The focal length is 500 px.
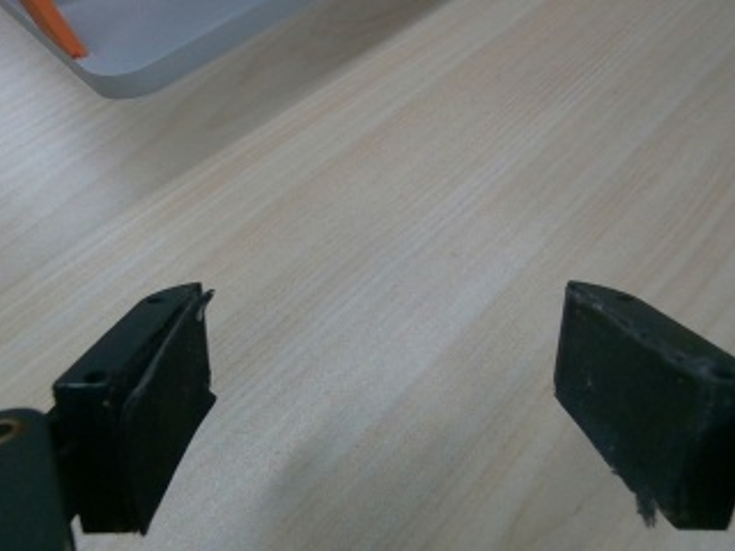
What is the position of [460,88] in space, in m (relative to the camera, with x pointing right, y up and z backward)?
(0.038, 0.077, -0.207)

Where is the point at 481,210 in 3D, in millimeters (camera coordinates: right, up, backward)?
(38, 22, -170)

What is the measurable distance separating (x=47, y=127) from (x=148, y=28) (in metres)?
0.071

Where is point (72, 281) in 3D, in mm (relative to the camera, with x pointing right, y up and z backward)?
(-100, -2, -163)

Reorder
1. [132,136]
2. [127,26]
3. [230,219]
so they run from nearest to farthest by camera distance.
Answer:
[230,219] → [132,136] → [127,26]

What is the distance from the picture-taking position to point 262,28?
24.0 centimetres

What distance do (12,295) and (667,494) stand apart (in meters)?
0.187

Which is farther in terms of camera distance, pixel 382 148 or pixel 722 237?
pixel 382 148

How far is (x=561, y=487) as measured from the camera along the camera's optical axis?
0.395ft

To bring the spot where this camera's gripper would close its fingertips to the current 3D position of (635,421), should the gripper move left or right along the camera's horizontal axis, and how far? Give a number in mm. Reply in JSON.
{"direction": "right", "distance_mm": 38}

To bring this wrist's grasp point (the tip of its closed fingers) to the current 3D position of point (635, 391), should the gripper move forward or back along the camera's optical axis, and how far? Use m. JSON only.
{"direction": "back", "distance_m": 0.034}

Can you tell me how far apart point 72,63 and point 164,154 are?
7.8 centimetres

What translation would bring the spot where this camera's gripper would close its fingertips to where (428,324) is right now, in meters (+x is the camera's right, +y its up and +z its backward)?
(0.013, -0.007, -0.033)

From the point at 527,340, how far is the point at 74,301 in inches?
5.61

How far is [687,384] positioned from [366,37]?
0.210m

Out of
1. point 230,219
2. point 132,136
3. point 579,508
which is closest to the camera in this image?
point 579,508

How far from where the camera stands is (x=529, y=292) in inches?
5.95

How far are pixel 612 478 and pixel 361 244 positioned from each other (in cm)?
9.5

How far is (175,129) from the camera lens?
0.204 m

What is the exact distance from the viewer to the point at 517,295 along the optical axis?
15.1 centimetres

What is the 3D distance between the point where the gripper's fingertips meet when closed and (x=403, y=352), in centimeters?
3.3

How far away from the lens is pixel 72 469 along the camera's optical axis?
6.2 cm

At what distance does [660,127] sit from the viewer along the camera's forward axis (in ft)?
0.612

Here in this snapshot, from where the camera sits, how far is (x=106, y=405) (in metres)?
0.061

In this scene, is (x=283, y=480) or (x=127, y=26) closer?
(x=283, y=480)

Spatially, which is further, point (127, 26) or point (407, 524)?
point (127, 26)

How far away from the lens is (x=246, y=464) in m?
0.127
